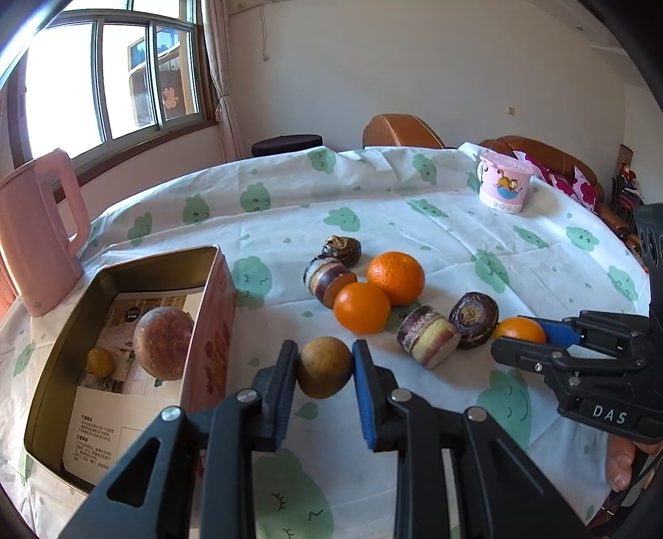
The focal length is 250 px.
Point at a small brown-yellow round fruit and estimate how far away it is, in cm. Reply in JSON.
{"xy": [325, 358], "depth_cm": 10.4}
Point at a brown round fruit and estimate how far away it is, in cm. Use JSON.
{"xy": [162, 336], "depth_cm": 12.7}
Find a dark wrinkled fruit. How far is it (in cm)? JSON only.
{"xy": [475, 315], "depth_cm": 15.3}
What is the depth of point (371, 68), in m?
1.667
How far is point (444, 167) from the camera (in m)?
0.387
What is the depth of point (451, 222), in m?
0.300
